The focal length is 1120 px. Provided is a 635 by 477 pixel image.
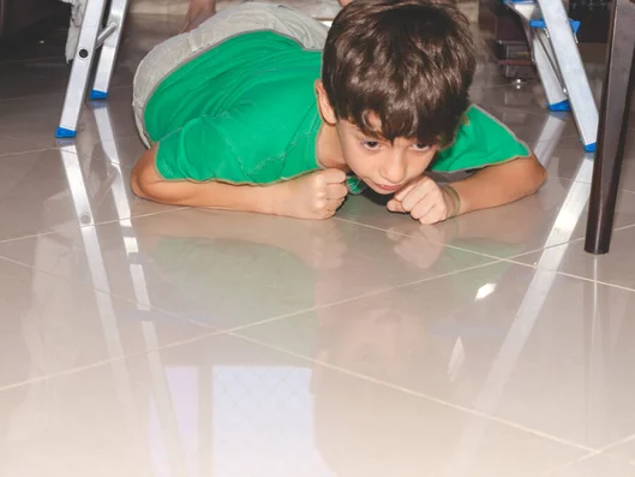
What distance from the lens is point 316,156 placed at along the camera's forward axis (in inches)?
63.6

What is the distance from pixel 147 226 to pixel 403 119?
1.42ft

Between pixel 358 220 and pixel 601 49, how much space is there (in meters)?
2.26

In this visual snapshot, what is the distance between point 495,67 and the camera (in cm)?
319

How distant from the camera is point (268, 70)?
5.76 feet

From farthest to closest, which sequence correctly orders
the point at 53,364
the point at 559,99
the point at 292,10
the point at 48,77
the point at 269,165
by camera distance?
1. the point at 48,77
2. the point at 559,99
3. the point at 292,10
4. the point at 269,165
5. the point at 53,364

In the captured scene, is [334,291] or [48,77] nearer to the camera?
[334,291]

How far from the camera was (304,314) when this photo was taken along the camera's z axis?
125cm

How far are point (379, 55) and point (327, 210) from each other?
294mm

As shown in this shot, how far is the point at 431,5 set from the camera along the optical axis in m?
1.46

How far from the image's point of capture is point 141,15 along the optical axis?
467 centimetres

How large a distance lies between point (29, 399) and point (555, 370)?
19.8 inches

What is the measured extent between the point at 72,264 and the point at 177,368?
37 centimetres

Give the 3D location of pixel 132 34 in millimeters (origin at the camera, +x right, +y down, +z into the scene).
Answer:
(-664, -732, 4026)

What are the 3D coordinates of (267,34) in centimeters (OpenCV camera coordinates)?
(-9, -35, 192)

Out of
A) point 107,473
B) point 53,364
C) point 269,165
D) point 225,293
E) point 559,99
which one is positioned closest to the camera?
point 107,473

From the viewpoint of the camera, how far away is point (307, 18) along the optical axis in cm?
198

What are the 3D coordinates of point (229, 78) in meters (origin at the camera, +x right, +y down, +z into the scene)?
(-0.14, -0.26, 1.82)

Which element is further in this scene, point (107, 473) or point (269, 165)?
point (269, 165)

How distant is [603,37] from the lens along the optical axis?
2.94 m

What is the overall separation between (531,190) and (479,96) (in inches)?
39.2

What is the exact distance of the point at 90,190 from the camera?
1783mm

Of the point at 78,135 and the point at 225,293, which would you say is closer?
the point at 225,293
